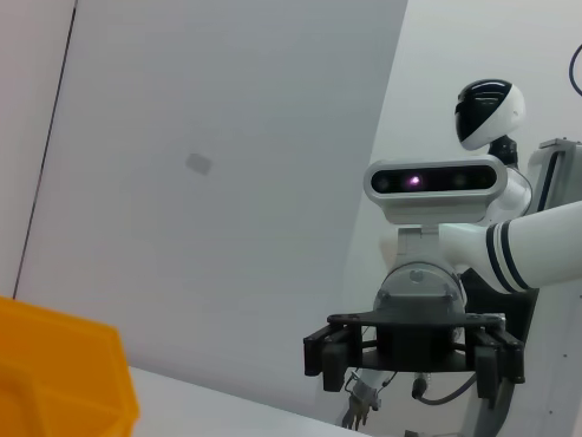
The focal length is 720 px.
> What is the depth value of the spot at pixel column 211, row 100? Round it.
From the viewpoint of this photo, the spot at pixel column 211, row 100 is 34 in away.
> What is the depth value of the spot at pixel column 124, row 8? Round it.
From the viewpoint of this photo, the spot at pixel column 124, row 8 is 35 in away.
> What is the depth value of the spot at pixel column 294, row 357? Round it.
From the viewpoint of this photo, the spot at pixel column 294, row 357 is 35 in away.
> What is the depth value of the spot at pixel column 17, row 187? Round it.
From the viewpoint of this photo, the spot at pixel column 17, row 187 is 34 in away.
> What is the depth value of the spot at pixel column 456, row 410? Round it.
From the viewpoint of this photo, the spot at pixel column 456, row 410 is 100 in away.
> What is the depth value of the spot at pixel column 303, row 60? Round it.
From the viewpoint of this photo, the spot at pixel column 303, row 60 is 33 in away.
